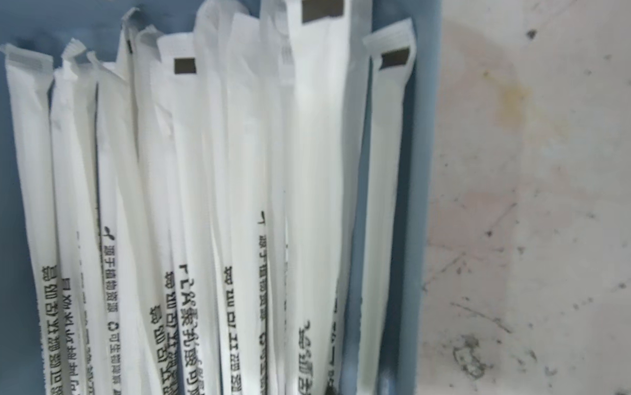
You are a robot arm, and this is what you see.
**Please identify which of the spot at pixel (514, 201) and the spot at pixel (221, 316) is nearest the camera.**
the spot at pixel (514, 201)

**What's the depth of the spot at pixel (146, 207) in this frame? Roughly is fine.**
13 centimeters

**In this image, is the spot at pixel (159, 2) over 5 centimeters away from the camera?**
yes

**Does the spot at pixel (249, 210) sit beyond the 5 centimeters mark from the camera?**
yes

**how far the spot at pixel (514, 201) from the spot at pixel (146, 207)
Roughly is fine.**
12 centimeters

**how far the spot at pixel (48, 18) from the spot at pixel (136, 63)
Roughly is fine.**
4 centimeters

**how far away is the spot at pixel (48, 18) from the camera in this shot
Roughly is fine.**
14 centimeters

